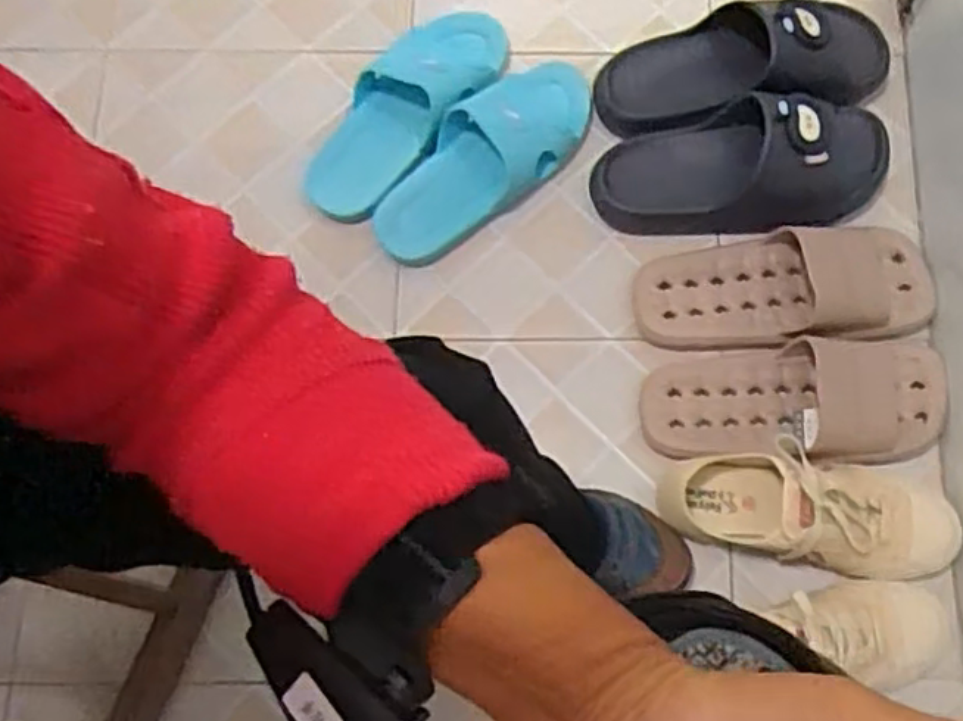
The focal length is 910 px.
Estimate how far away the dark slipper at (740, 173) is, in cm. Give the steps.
Edge pixels: (589, 183), (891, 149)
Physical size across the view ≈ 27.6 cm
Size in the image = sqrt((891 - 589)^2 + (183 - 149)^2) = 304 px
Depth = focal length * physical size / size in the image = 910 * 27.6 / 304 = 82.6 cm
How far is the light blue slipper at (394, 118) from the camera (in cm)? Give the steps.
Edge pixels: (486, 15), (309, 203)
Physical size across the view ≈ 25.3 cm
Size in the image = sqrt((486 - 309)^2 + (203 - 15)^2) = 258 px
Depth = focal length * physical size / size in the image = 910 * 25.3 / 258 = 89.2 cm
